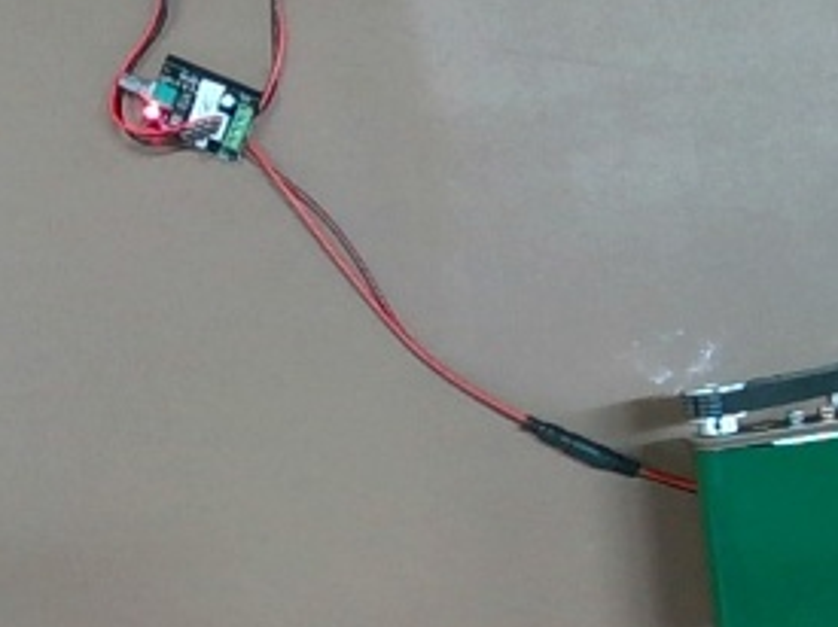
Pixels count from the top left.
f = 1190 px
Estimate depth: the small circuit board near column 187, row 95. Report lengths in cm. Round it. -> That's 55 cm.
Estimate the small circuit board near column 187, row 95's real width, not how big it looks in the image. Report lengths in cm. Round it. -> Something like 3 cm.
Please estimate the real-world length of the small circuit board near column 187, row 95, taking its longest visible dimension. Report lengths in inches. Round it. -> I make the small circuit board near column 187, row 95 about 2 in.
